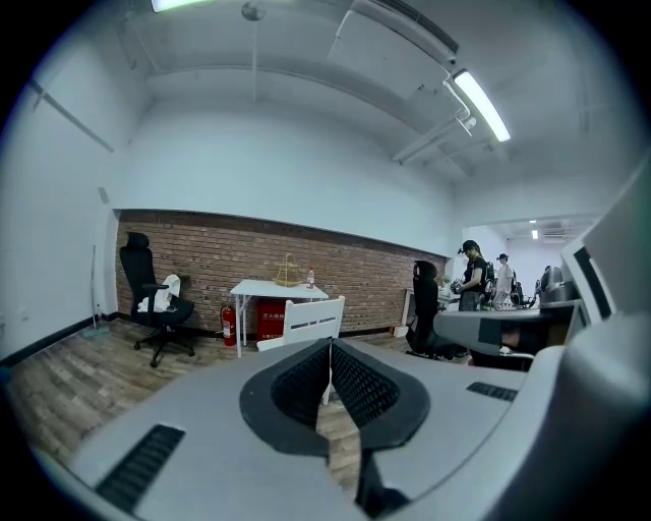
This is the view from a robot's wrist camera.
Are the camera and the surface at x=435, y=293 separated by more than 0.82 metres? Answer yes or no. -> Yes.
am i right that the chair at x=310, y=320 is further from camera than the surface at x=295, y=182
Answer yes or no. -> No.
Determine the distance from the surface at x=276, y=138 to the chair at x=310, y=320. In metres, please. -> About 1.99 metres, straight-line.
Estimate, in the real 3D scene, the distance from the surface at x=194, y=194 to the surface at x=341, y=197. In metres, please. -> It comes to 1.67 metres.
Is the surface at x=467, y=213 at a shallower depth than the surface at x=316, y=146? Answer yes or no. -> No.
